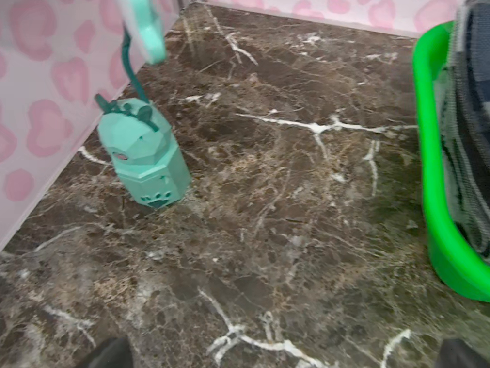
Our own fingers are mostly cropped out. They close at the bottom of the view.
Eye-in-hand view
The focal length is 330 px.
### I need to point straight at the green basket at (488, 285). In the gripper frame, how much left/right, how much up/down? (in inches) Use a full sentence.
In gripper coordinates, pointing the fingers straight at the green basket at (488, 285) calls for a shift of 4.7 inches to the right and 2.1 inches down.

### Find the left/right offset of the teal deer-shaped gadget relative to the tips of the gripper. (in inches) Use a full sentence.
Relative to the jaws, the side-to-side position of the teal deer-shaped gadget is 4.9 inches to the left.

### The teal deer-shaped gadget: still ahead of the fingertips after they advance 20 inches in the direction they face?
nope

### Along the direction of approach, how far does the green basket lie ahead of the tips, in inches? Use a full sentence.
Ignoring sideways offset, the green basket is ahead of the fingertips along the gripper's pointing direction by 3.1 inches.

